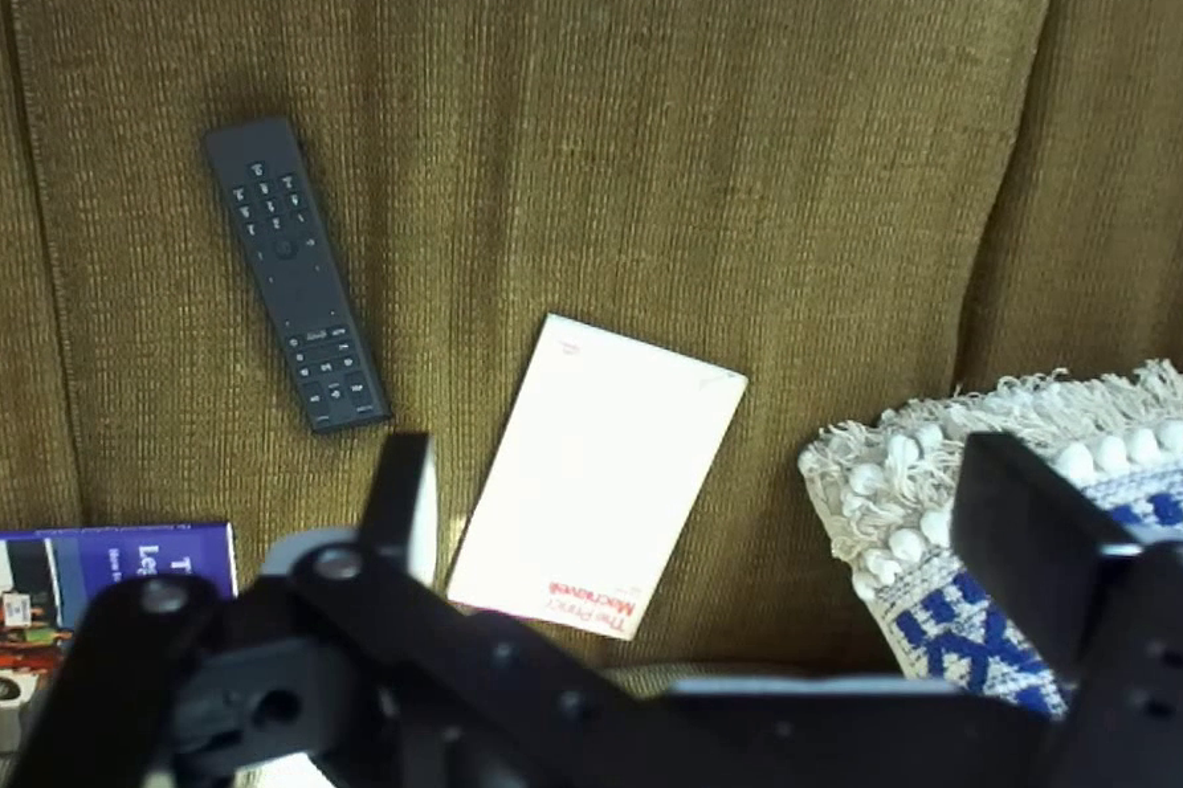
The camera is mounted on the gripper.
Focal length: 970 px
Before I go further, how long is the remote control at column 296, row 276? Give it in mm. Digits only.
174
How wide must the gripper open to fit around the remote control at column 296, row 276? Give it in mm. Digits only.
44
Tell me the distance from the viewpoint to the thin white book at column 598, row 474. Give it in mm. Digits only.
581
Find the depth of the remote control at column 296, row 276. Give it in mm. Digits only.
513
